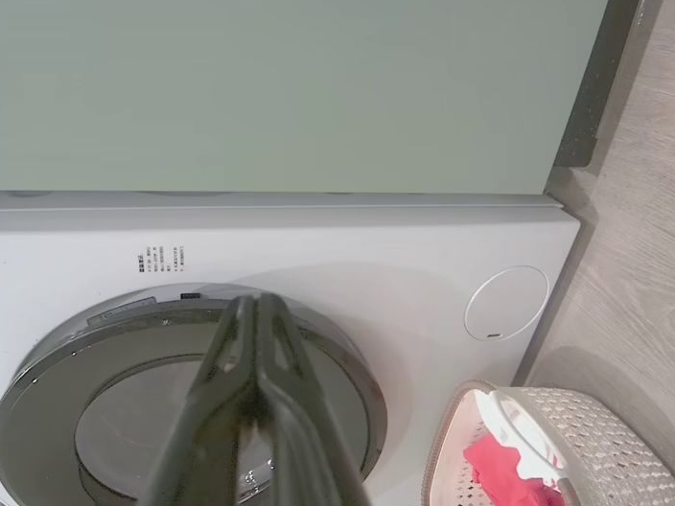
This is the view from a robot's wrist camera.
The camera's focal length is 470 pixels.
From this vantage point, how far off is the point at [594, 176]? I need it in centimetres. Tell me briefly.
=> The point at [594, 176] sits 65.8 cm from the camera.
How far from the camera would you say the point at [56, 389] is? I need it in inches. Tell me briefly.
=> The distance from the camera to the point at [56, 389] is 18.8 in.
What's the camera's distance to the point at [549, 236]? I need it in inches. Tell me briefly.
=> The point at [549, 236] sits 24.7 in from the camera.
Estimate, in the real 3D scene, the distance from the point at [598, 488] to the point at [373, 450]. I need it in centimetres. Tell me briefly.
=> The 3D distance between the point at [598, 488] and the point at [373, 450] comes to 26.2 cm.
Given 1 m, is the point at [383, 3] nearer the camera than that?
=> Yes.
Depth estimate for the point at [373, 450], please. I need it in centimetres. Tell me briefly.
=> Seen from the camera, the point at [373, 450] lies at a depth of 64.4 cm.
